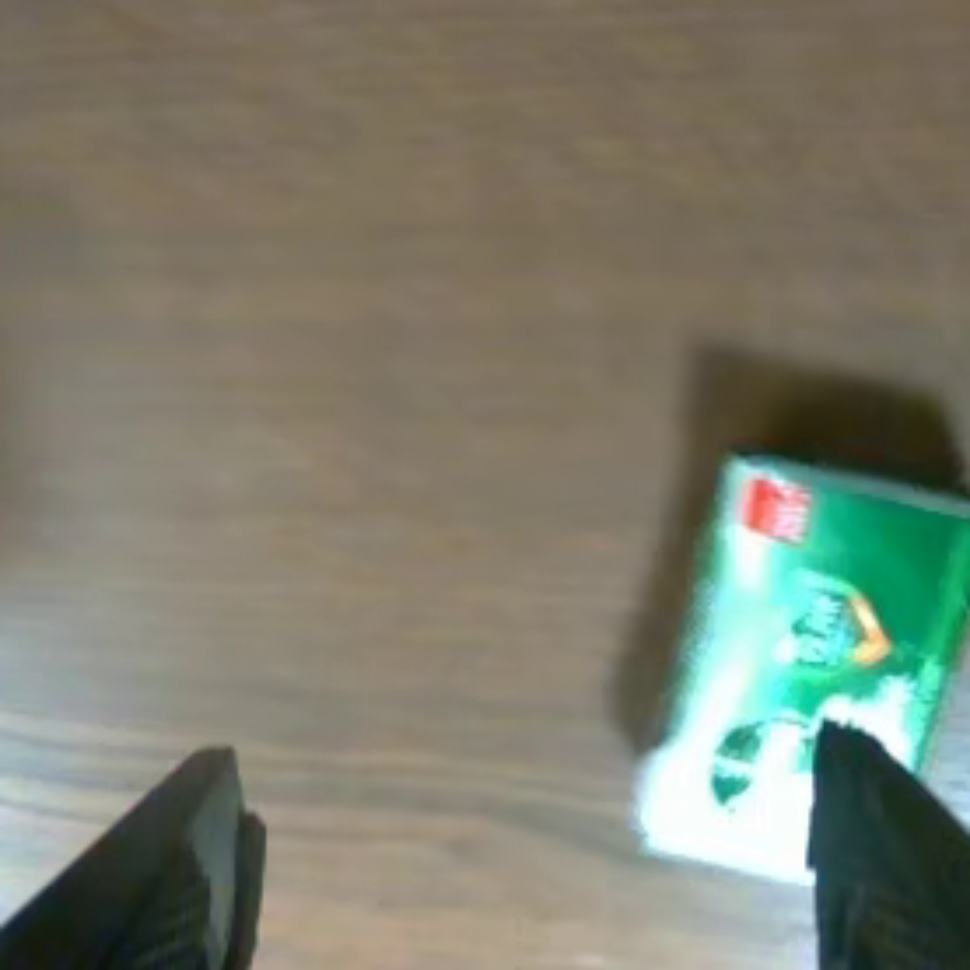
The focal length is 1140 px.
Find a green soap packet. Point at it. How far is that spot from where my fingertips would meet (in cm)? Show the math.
Where the fingertips would meet: at (477, 809), depth ≈ 9.5 cm
Green soap packet: at (852, 558), depth ≈ 21.5 cm
Forward = object depth − fingertip depth = 21.5 − 9.5 = 12.0 cm
Right of the fingertips ≈ 7.1 cm
Down from the fingertips ≈ -0.3 cm
Straight-line distance = √(forward² + right² + down²) = √(12.0² + 7.1² + (-0.3)²) = 13.9 cm
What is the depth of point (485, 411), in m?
0.26
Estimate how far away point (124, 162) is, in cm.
27.1
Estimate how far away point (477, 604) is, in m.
0.27
